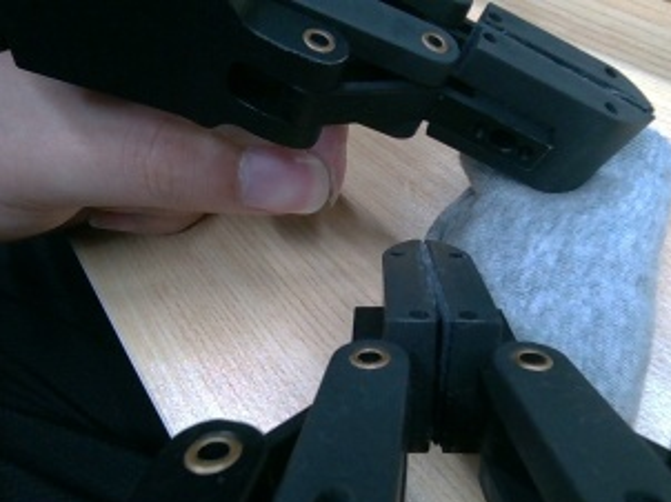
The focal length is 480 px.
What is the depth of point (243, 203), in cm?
10.8
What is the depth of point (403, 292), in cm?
8.2
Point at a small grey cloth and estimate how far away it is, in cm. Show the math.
Position in the image: (578, 267)
Edges: (458, 248), (656, 278)
Size in the image = √((656 - 458)² + (278 - 248)²) = 200 px
Physical size ≈ 4.1 cm
Distance = focal length · physical size / size in the image = 480 · 4.1 / 200 = 9.8 cm
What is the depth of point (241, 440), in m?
0.059
